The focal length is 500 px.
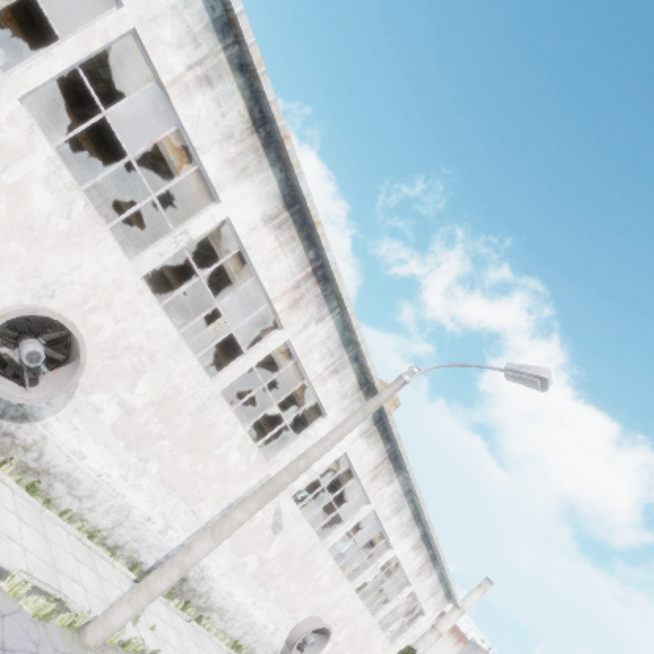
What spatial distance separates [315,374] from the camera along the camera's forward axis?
1609 centimetres

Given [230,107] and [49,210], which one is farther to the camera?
[230,107]

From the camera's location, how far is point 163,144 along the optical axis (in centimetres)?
1385

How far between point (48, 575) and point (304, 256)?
10012mm

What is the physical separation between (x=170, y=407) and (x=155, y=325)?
97.2 inches

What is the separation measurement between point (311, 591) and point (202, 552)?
12.8 meters

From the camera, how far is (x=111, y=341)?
11.7 m

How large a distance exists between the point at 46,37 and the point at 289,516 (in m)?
24.0

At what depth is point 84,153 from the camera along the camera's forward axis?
2628cm

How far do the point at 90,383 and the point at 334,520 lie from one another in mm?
27171

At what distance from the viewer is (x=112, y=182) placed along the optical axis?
24.8 metres

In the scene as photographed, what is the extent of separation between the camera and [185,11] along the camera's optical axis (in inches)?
416

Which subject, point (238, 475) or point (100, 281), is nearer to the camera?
point (100, 281)

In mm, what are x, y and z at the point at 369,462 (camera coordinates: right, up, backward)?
(1571, -5335, -19408)

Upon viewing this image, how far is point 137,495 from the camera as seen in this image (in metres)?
13.6

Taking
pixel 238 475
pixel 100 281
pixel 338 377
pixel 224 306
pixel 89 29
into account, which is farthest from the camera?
pixel 224 306

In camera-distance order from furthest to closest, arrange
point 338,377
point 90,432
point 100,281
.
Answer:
point 338,377 > point 90,432 > point 100,281

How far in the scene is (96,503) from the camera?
12.8m

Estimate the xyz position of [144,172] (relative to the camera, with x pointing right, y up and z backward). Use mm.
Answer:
(-9137, 7486, -25071)

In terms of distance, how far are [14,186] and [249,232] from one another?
17.6 ft

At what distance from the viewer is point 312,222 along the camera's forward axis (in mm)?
13665

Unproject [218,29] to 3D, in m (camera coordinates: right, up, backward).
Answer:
(-2.33, 6.05, -11.07)

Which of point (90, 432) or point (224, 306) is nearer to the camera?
point (90, 432)
